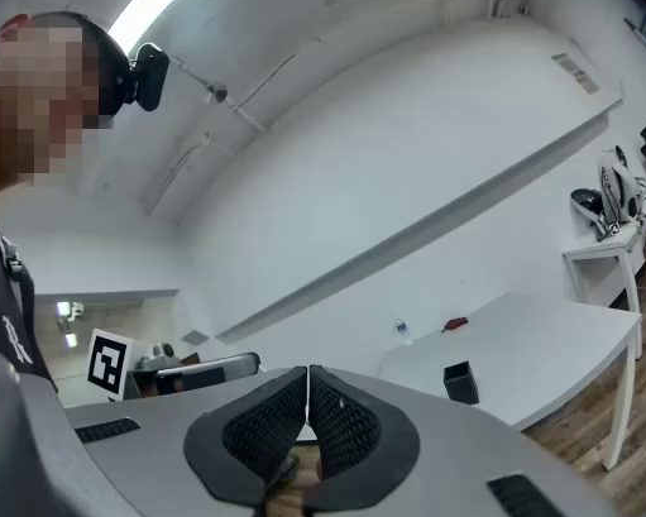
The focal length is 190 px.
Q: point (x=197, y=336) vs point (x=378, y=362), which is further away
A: point (x=197, y=336)
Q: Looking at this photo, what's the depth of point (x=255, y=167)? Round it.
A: 5 feet
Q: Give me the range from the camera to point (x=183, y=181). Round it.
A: 5 feet
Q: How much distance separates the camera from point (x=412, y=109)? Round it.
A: 4 feet
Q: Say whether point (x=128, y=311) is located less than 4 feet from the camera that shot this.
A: no
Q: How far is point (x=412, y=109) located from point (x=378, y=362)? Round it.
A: 6 feet
